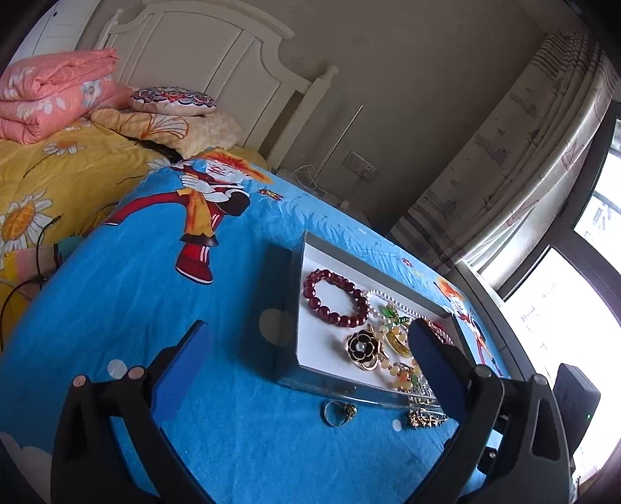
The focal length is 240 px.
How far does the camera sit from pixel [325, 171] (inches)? 44.1
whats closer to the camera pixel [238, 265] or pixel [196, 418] pixel [196, 418]
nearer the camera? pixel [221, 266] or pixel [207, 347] pixel [207, 347]
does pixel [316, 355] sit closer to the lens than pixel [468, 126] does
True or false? true
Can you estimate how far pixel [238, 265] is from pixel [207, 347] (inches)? 4.6
